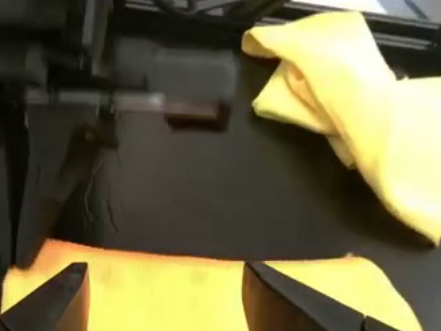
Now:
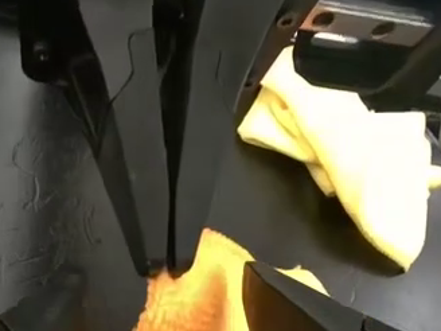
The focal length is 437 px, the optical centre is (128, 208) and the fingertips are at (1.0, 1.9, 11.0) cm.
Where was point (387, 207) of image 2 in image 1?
[414, 179]
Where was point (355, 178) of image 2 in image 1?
[377, 149]
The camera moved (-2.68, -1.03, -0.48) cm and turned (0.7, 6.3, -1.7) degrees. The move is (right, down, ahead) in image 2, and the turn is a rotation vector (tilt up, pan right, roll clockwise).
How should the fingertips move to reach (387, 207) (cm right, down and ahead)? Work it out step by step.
Same point in image 1: (414, 179)
Lens distortion: small
With the camera's turn undone = (414, 179) rotated by (-0.7, -6.3, 1.7) degrees = (350, 193)
Shift in x = 350 - 387 = -37 px
Pixels from centre = 350 - 128 = 222 px
Depth = (focal length * move right - pixels from centre * move ahead) / shift = (437 * (-2.68) - 222 * (-0.48)) / (-37) = (-1171.16 - (-106.56)) / (-37) = -1064.6 / (-37) = 28.8 cm
Right of the camera ~ 17.3 cm
Down from the camera ~ 0.0 cm
From the fingertips = (right, down, depth) - fingertips = (17.3, 0.0, 28.8) - (1.0, 1.9, 11.0) = (16.3, -1.9, 17.8) cm
Is that point where the fingertips would close? no
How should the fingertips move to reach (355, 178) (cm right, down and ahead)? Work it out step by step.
Same point in image 1: (377, 149)
Lens distortion: small
With the camera's turn undone = (377, 149) rotated by (-0.7, -6.3, 1.7) degrees = (318, 164)
Shift in x = 318 - 355 = -37 px
Pixels from centre = 318 - 128 = 190 px
Depth = (focal length * move right - pixels from centre * move ahead) / shift = (437 * (-2.68) - 190 * (-0.48)) / (-37) = (-1171.16 - (-91.2)) / (-37) = -1079.96 / (-37) = 29.2 cm
Right of the camera = (x - centre x) * depth / focal length = (355 - 128) * 29.2 / 437 = 15.2 cm
Down from the camera = (y - centre y) * depth / focal length = (178 - 208) * 29.2 / 437 = -2.0 cm
From the fingertips = (right, down, depth) - fingertips = (15.2, -2.0, 29.2) - (1.0, 1.9, 11.0) = (14.2, -3.9, 18.2) cm
Is that point where the fingertips would close? no
